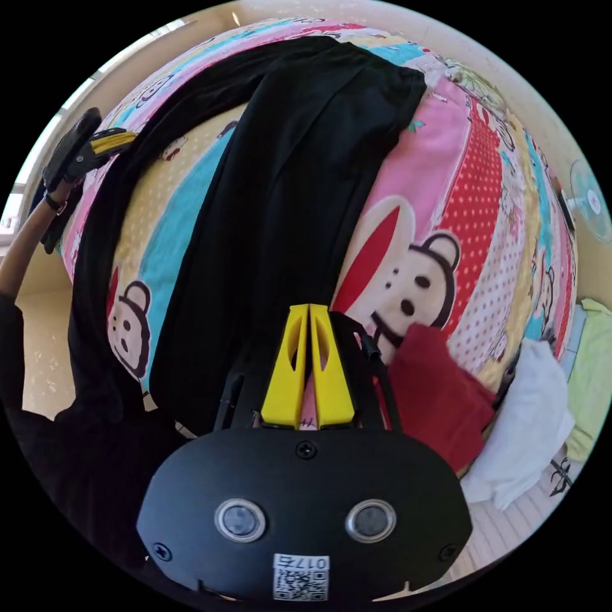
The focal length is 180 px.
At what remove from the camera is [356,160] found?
0.663ft

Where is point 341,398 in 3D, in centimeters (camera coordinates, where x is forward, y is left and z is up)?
(6.5, -1.4, -3.4)

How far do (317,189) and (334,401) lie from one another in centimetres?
25.5

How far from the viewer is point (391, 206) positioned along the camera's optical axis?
0.209 meters

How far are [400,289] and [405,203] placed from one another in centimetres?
12.9

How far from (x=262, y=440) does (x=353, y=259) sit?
223 mm

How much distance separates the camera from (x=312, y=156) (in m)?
0.204

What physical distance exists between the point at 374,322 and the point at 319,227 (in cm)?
14.4

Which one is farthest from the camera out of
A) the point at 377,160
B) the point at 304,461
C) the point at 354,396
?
the point at 377,160

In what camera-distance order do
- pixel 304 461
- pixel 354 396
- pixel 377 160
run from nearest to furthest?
pixel 304 461
pixel 354 396
pixel 377 160

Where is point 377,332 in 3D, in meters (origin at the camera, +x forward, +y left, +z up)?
(0.222, -0.093, -0.026)

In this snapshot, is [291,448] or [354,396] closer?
[291,448]

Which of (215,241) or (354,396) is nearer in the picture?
(354,396)

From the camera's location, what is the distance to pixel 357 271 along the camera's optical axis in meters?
0.225

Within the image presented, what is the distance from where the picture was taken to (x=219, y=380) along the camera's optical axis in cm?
23.4

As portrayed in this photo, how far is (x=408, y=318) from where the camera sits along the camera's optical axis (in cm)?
21.4

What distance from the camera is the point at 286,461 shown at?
41mm

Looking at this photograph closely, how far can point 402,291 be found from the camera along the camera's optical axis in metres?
0.215

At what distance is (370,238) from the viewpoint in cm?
21.8

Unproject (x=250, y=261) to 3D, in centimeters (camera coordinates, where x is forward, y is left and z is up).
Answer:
(22.5, 7.5, 6.8)

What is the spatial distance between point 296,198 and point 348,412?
0.248m

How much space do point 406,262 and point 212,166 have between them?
32.6 cm
